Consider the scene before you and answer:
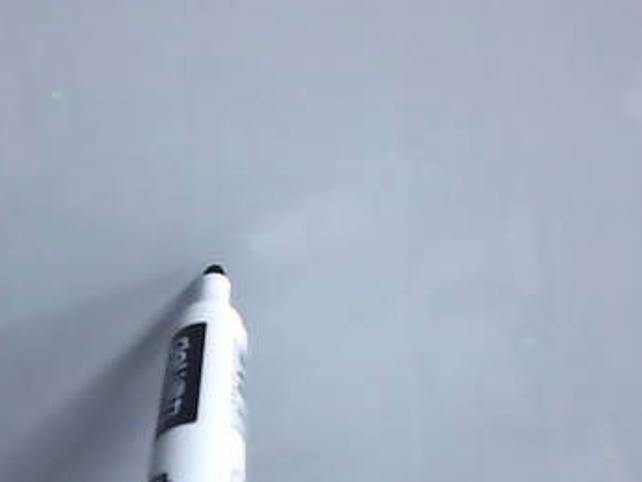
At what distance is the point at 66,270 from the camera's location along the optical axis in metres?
0.191

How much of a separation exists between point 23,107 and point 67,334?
5.3cm

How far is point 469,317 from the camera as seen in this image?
0.187 metres

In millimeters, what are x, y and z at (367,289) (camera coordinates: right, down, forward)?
(10, 11, 188)

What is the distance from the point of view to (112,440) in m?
0.201

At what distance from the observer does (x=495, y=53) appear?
17.1cm

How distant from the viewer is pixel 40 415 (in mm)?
200

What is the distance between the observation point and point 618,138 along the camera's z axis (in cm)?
17.5

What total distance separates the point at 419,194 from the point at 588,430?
68 mm

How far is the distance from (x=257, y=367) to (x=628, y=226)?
8.5cm

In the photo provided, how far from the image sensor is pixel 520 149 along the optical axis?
17.6 centimetres

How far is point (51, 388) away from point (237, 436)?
0.086m

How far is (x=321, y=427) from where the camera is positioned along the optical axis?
19.9cm

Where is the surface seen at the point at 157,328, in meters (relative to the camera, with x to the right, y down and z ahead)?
(-0.038, 0.020, 0.193)

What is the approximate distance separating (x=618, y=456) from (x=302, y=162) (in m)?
0.099

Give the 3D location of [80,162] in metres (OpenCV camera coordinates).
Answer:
(-0.053, -0.017, 0.185)

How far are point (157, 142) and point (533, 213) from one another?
81 millimetres

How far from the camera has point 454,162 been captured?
17.8cm
